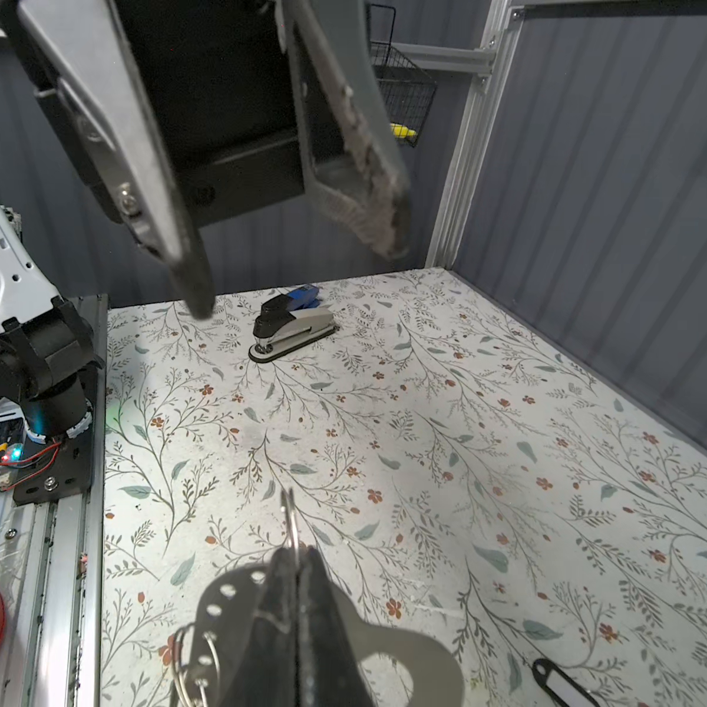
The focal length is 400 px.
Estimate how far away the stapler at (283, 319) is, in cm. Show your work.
True span: about 8.8 cm
Endpoints: (273, 297), (297, 348)
Span in pixels = sqrt((297 - 273)^2 + (348 - 297)^2) = 56 px
Depth = focal length * true span / span in pixels = 400 * 8.8 / 56 = 62.9 cm
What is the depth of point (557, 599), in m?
0.356
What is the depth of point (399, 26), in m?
0.668
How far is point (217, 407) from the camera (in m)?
0.520
